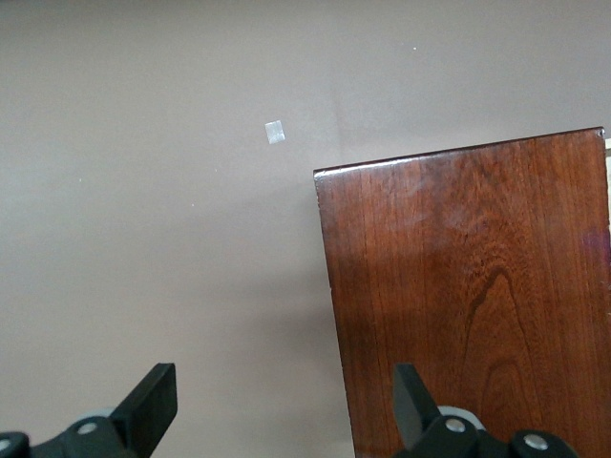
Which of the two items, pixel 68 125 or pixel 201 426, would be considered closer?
pixel 68 125

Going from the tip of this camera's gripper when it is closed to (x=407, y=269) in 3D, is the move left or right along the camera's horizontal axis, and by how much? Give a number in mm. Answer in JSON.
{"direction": "right", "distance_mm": 101}

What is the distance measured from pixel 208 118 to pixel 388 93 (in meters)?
0.260

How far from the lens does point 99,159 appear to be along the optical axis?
0.555 m

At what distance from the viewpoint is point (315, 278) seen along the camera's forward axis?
0.556 metres

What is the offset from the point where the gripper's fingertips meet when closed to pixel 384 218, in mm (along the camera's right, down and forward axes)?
(79, -75, 171)

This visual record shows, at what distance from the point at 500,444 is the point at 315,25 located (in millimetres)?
541

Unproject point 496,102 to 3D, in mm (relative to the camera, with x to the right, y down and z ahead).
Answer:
(262, -182, 511)

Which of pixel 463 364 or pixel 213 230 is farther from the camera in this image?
pixel 213 230

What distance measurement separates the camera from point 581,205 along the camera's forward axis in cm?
32.4

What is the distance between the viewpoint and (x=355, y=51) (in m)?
0.514

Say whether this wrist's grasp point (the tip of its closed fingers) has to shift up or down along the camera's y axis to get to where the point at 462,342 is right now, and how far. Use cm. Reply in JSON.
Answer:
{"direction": "down", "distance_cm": 4.0}

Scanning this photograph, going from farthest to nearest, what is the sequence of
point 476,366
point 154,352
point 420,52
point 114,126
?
point 154,352, point 114,126, point 420,52, point 476,366

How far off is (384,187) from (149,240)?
15.44 inches

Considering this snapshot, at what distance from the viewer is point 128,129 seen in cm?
54.6

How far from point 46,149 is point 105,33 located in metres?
0.194

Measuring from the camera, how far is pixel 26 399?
0.608 metres

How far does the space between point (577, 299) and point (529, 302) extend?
4.3 cm

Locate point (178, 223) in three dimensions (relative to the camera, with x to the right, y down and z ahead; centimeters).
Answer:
(-19.7, -1.4, 55.9)

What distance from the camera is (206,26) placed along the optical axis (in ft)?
1.713

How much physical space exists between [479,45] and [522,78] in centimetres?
7.5

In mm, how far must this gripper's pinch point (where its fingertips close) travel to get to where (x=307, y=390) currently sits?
452

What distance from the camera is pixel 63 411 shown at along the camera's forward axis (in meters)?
0.607

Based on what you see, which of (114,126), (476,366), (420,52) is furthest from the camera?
(114,126)

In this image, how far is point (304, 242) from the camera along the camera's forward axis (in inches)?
21.67

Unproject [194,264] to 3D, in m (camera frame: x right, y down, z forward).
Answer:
(-0.174, 0.048, 0.565)
